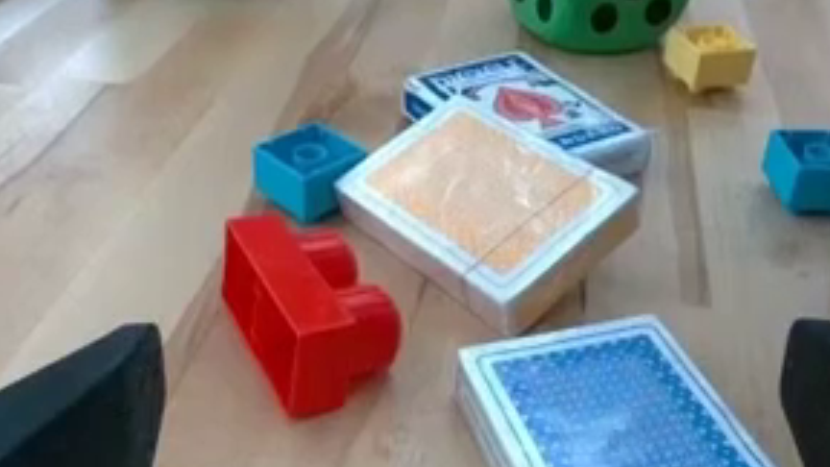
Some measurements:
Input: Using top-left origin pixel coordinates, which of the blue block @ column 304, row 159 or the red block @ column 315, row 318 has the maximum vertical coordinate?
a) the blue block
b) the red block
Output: b
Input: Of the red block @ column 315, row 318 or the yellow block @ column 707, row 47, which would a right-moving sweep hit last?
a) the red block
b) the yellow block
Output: b
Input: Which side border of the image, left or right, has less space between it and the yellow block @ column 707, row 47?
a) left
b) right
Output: b
